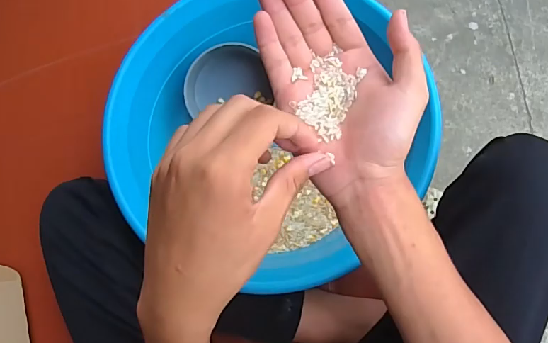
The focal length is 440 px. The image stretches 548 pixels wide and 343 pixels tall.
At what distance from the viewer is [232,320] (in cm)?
52.2

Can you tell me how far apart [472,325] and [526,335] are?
0.087m

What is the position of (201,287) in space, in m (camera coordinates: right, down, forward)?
(-0.044, 0.067, 0.251)

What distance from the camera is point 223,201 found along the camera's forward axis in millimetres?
239

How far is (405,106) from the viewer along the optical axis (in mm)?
282

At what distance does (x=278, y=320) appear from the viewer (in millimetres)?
495

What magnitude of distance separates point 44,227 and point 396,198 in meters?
0.421

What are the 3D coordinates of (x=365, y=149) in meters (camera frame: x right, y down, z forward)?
(0.061, -0.016, 0.288)

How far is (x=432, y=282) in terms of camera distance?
290 mm

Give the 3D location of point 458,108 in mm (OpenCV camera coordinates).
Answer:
(395, -149, 885)

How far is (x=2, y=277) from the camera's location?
56.9 centimetres

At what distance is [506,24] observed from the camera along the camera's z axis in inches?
36.06

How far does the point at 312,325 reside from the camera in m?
0.502

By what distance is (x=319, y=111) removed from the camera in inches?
12.35
